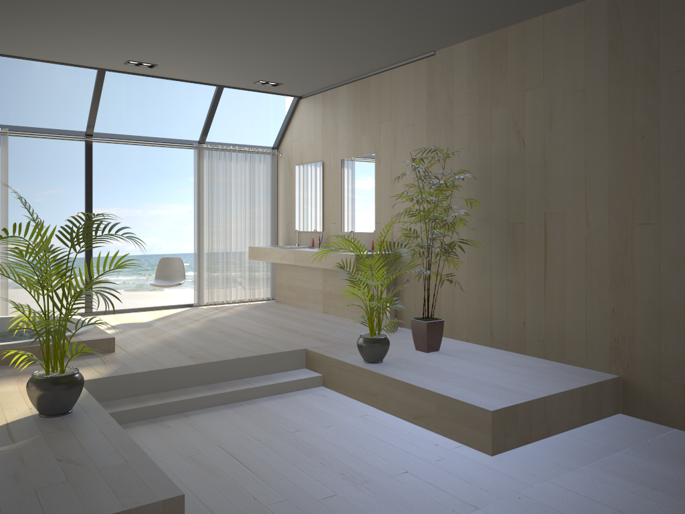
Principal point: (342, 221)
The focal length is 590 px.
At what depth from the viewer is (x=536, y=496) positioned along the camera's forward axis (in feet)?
9.63

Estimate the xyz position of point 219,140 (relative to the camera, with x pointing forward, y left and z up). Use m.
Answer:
(17.86, 3.72, 2.43)

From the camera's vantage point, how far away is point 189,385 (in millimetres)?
4533

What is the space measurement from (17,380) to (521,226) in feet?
13.0

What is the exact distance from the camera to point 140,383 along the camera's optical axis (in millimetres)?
4319

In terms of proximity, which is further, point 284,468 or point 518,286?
point 518,286

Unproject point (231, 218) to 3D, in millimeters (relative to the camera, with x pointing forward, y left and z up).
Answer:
(7824, 1472, 39)

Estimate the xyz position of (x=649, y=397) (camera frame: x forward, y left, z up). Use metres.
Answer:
(4.04, -2.10, -1.20)

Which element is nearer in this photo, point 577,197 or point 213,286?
point 577,197

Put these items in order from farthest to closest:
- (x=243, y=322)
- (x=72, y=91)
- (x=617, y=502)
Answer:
1. (x=72, y=91)
2. (x=243, y=322)
3. (x=617, y=502)

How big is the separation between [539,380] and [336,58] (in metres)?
3.64

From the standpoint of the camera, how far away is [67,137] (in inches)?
263

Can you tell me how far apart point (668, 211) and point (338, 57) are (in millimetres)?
3401

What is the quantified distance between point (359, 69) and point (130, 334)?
3615 mm

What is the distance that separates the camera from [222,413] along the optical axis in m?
4.21

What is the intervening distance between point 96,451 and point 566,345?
11.1ft

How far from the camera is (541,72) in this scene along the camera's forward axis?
4.75 metres

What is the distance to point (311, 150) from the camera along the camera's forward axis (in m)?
7.61

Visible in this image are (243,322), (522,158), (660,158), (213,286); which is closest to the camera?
(660,158)

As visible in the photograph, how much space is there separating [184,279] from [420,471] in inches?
180

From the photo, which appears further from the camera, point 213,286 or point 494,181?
point 213,286

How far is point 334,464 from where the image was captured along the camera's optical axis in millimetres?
3327

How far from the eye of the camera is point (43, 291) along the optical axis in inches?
129
